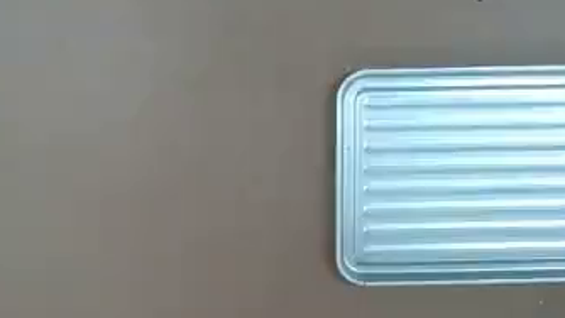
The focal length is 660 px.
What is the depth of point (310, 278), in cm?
62.6
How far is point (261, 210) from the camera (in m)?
0.61
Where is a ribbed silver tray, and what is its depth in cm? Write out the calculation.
Location: (477, 173)
Edges: (481, 68), (481, 281)
Span in pixels = 281 - 68 = 213 px
Physical span: about 19.7 cm
Depth = focal length * physical span / span in pixels = 660 * 19.7 / 213 = 61.0 cm
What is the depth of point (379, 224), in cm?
61.3
